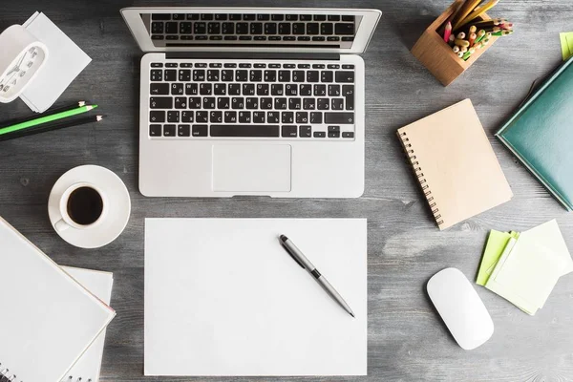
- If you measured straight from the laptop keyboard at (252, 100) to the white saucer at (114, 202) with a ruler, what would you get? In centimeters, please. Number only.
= 22.9
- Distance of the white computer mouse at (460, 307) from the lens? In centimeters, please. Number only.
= 99.8
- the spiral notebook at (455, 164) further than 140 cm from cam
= no
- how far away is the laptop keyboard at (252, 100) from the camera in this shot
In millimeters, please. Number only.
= 993
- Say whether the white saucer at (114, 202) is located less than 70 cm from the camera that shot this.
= no
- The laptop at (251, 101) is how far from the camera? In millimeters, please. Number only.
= 993
